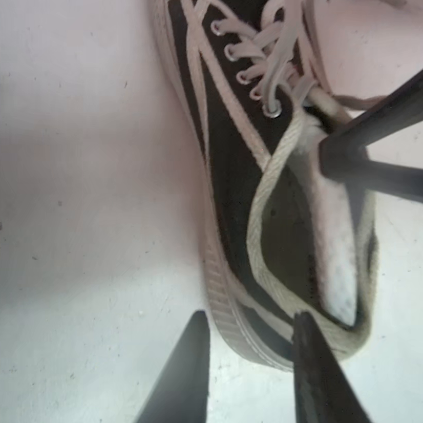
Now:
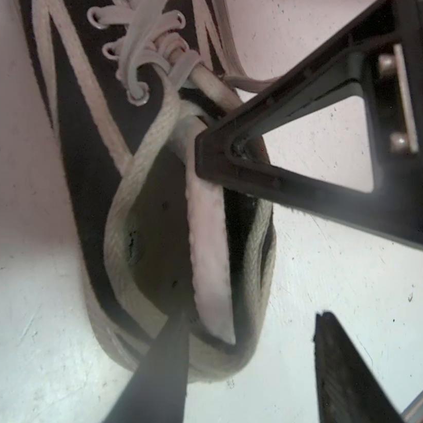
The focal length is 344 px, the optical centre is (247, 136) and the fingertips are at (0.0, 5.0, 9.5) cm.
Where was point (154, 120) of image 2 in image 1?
[287, 128]
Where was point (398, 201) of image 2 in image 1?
out of view
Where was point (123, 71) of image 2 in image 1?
[265, 90]
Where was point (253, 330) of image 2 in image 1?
[366, 316]
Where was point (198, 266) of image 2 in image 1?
[327, 247]
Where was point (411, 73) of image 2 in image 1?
out of view
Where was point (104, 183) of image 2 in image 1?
[249, 177]
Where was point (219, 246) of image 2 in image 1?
[345, 231]
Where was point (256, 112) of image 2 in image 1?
[374, 119]
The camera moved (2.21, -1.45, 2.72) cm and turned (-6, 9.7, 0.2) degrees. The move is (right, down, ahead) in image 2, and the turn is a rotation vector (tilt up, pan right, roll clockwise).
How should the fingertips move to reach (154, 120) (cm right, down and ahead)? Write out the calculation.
Match in image 1: (287, 128)
Lens distortion: small
With the camera's turn undone = (287, 128) rotated by (6, -9.7, -0.2) degrees = (229, 92)
Disparity in x = 229 - 154 = 75 px
Pixels from centre = 229 - 247 = -18 px
Depth = (focal length * move right - pixels from centre * move ahead) / disparity = (344 * 2.21 - (-18) * 2.72) / 75 = (760.24 - (-48.96)) / 75 = 809.2 / 75 = 10.8 cm
Right of the camera = (x - centre x) * depth / focal length = (154 - 247) * 10.8 / 344 = -2.9 cm
Down from the camera = (y - centre y) * depth / focal length = (120 - 136) * 10.8 / 344 = -0.5 cm
Offset = (right, down, depth) - fingertips = (-2.9, -0.5, 10.8) - (0.0, 5.0, 9.5) = (-2.9, -5.5, 1.3) cm
Would closing now pinch that exact spot? no
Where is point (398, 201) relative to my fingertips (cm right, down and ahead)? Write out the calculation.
Match in image 1: out of view, so can't triangulate
Estimated depth: about 8.9 cm
Right of the camera = (x - centre x) * depth / focal length = (398 - 247) * 8.9 / 344 = 3.9 cm
Down from the camera = (y - centre y) * depth / focal length = (201 - 136) * 8.9 / 344 = 1.7 cm
Offset = (right, down, depth) - fingertips = (3.9, 1.7, 8.9) - (0.0, 5.0, 9.5) = (3.9, -3.3, -0.6) cm
Would closing now pinch that exact spot? no
